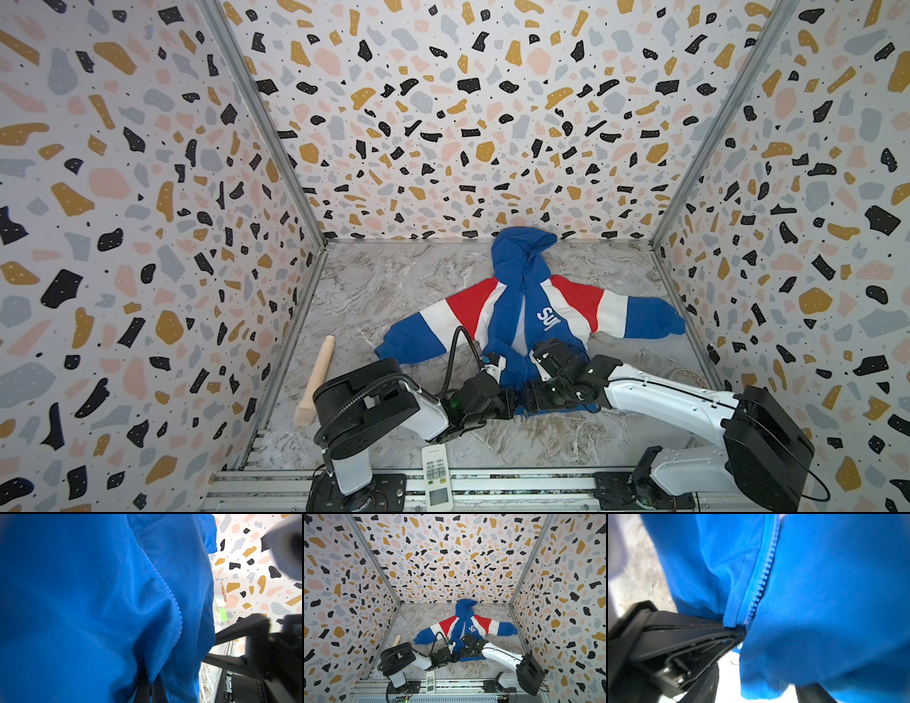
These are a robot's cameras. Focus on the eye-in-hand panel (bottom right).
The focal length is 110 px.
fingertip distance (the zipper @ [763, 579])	72 mm.
